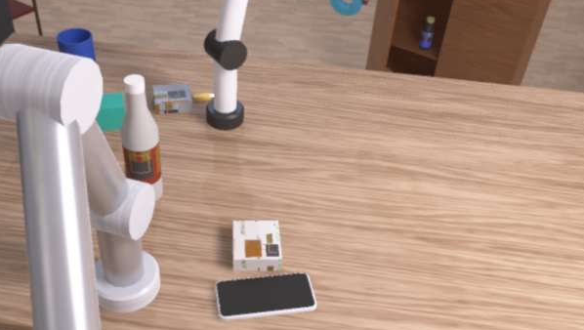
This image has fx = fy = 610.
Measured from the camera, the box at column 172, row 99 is 125.2 cm away.
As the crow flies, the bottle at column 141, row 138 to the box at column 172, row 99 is 31.2 cm.
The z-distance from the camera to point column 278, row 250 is 94.2 cm.
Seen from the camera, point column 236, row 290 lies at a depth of 90.0 cm.
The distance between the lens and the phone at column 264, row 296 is 89.6 cm.
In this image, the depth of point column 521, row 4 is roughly 223.1 cm.
